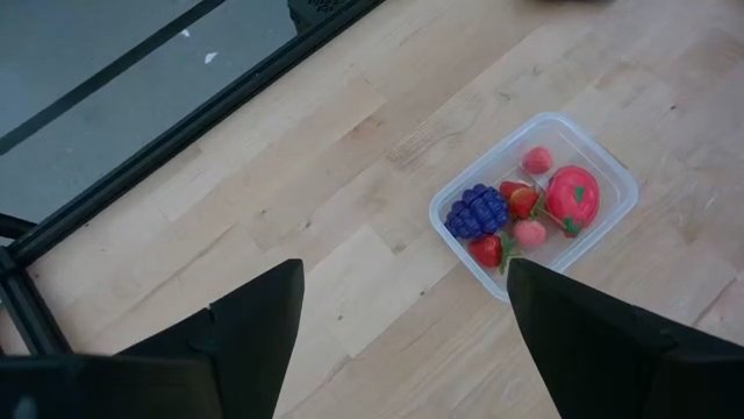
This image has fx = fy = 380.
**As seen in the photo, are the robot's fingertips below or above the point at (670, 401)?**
above

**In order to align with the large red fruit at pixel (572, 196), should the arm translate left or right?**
right

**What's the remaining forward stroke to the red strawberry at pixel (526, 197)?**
24.1 cm

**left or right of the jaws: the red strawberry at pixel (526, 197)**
right

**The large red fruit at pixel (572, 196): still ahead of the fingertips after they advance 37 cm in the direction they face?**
no

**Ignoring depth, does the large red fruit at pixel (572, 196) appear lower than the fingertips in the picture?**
no

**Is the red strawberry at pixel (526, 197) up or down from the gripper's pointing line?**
down

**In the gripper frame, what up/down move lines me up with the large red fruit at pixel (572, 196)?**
down: 4.8 cm

